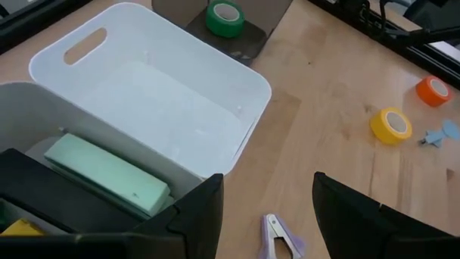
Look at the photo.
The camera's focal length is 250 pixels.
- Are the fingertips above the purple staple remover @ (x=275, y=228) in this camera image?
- Yes
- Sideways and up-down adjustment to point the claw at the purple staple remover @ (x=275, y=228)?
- Right: 0.9 in, down: 5.0 in
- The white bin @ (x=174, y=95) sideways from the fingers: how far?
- Left: 4.0 in
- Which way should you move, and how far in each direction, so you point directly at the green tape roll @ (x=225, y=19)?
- Left: 1.6 in, up: 4.0 in
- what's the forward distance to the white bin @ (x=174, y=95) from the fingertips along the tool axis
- 8.8 in
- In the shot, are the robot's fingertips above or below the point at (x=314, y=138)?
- Below
